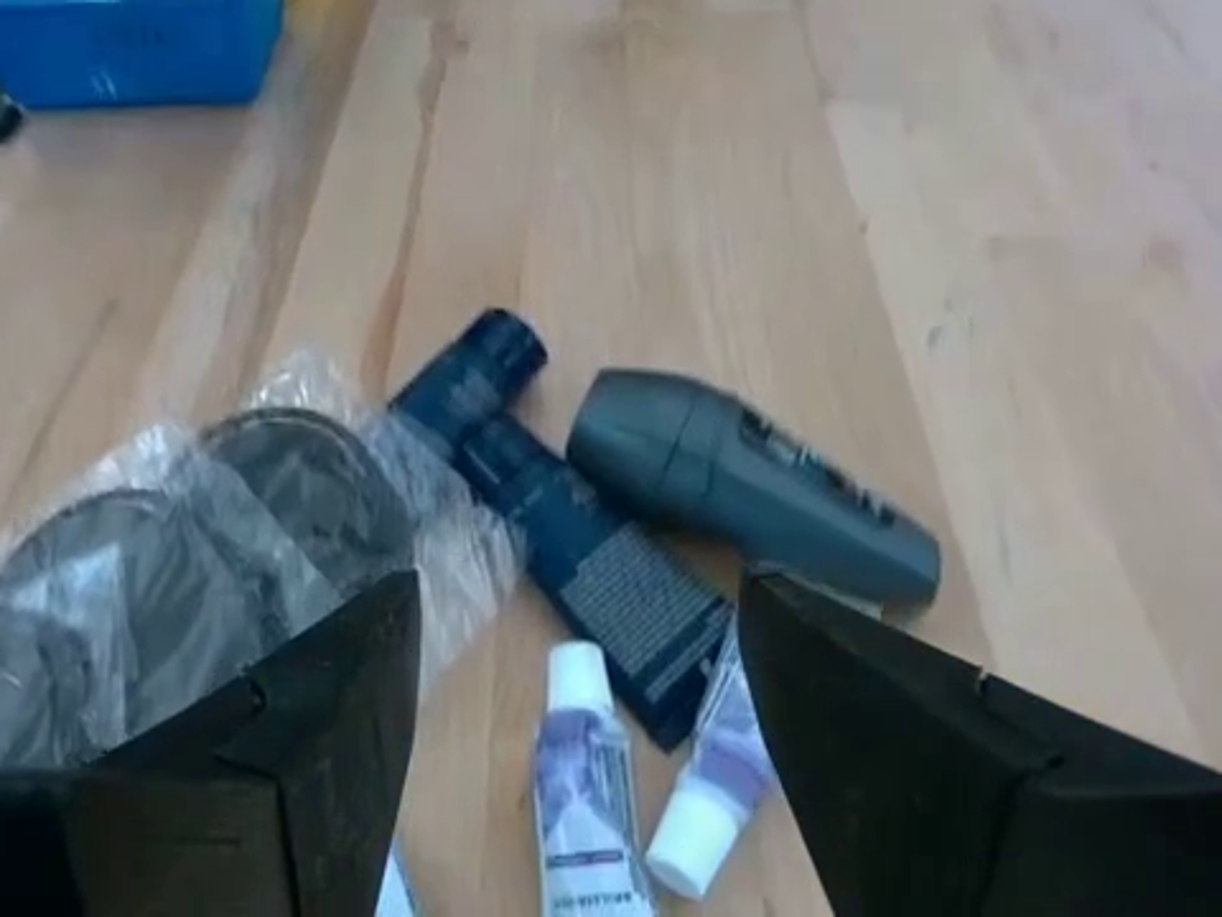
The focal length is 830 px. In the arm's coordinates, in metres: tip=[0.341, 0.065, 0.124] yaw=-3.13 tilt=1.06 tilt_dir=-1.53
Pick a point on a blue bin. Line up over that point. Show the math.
Blue bin: at (72, 52)
Spot straight below the gripper: (572, 835)
Error right in the picture ~ -0.216 m
Error up in the picture ~ 0.339 m
Picture right, in the arm's axes = (cos(yaw), sin(yaw)) = (cos(-3.13), sin(-3.13)) = (-1.000, -0.012)
Picture up, in the arm's axes = (-sin(yaw), cos(yaw)) = (0.012, -1.000)
Move = error right * picture right + error up * picture up = -0.216 * (-1.000, -0.012) + 0.339 * (0.012, -1.000) = (0.220, -0.336) m
Target = tip + move = (0.341, 0.065) + (0.220, -0.336) = (0.561, -0.271) m
Length of the move = sqrt(0.220**2 + (-0.336)**2) = 0.402 m
Lined up before the move (within 0.02 m)? 0.402 >= 0.02, so no
